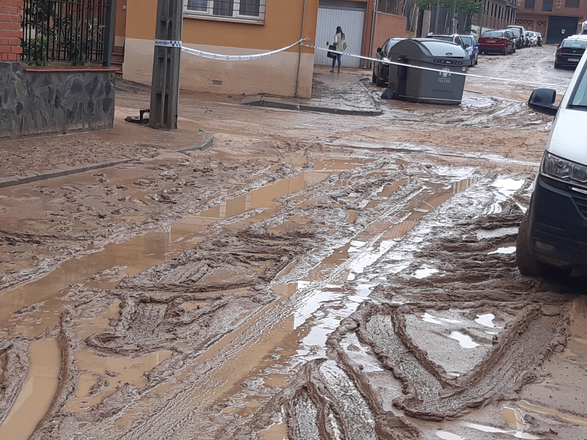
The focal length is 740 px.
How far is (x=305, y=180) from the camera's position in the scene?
9516mm

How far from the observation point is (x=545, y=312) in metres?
5.00

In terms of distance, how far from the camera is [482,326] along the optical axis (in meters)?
4.71

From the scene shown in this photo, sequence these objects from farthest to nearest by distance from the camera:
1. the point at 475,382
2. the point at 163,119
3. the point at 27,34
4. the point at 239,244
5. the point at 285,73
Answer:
the point at 285,73, the point at 163,119, the point at 27,34, the point at 239,244, the point at 475,382

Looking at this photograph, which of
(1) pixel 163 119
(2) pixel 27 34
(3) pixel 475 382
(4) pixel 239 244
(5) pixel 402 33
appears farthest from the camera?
(5) pixel 402 33

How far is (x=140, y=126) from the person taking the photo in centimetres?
1290

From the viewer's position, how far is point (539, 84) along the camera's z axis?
29.8 m

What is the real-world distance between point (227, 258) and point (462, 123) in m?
13.6

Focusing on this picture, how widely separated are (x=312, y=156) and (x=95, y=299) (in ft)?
23.9

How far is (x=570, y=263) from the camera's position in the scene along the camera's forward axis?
5070mm

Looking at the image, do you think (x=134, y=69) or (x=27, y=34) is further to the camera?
(x=134, y=69)

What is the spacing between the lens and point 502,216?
26.1 ft

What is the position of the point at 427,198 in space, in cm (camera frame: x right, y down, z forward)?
(162, -26, 893)

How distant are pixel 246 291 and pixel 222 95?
1574 centimetres

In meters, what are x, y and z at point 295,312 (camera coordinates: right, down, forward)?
(0.02, 0.60, 4.73)

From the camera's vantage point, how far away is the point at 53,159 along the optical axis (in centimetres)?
910

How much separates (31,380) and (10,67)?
7.49m

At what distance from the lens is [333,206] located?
8.03 meters

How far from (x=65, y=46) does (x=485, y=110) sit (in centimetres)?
1302

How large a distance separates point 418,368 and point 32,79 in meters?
8.27

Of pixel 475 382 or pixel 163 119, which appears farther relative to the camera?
pixel 163 119

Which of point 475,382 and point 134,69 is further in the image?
point 134,69

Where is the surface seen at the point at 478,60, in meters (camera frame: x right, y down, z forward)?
(10.66, -9.21, 42.47)
